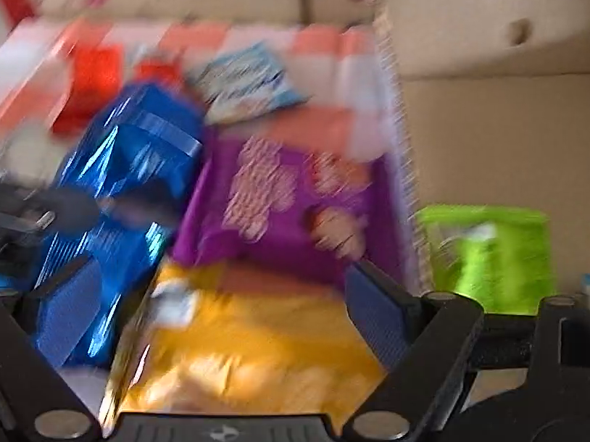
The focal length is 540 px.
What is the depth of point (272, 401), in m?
0.194
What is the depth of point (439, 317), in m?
0.084
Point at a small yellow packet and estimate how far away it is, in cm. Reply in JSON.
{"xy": [228, 338], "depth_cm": 20.0}
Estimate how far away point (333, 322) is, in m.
0.212
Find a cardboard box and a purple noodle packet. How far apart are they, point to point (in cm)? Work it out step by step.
Cardboard box: at (538, 90), depth ≈ 32.0 cm
Purple noodle packet: at (304, 214), depth ≈ 25.8 cm
Gap in the image plane ≈ 18.7 cm
Depth gap = 32.0 − 25.8 = 6.2 cm
Straight-line distance = √(gap in the image plane² + depth gap²) = √(18.7² + 6.2²) = 19.7 cm
